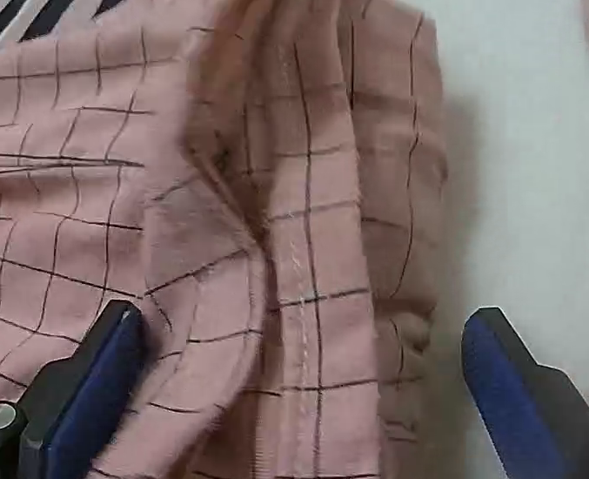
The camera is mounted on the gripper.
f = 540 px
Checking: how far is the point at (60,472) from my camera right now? approx. 0.071 meters
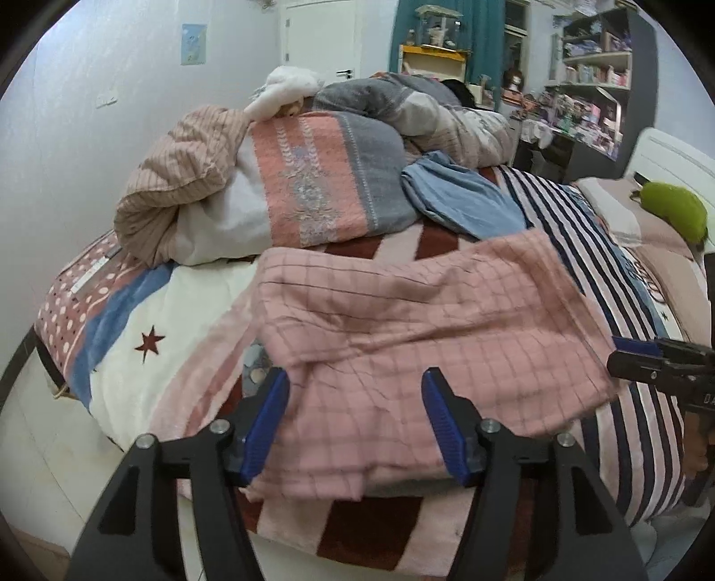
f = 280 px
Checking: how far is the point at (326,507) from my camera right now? approx. 0.182 meters
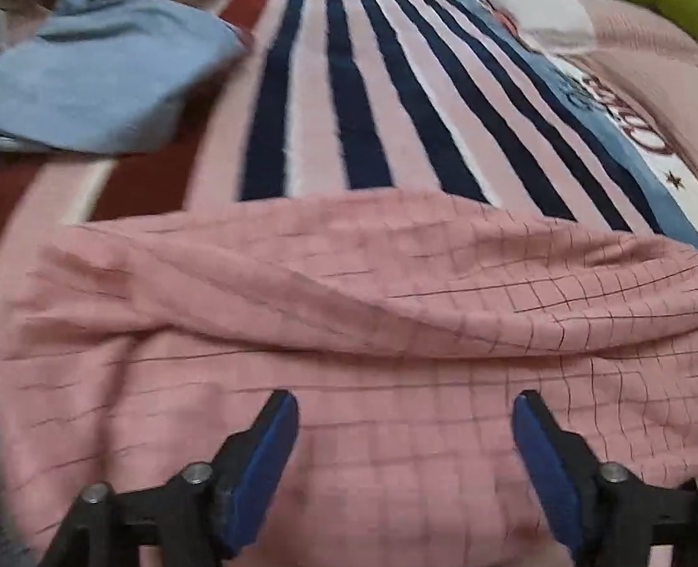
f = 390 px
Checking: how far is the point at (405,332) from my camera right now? approx. 0.162 meters
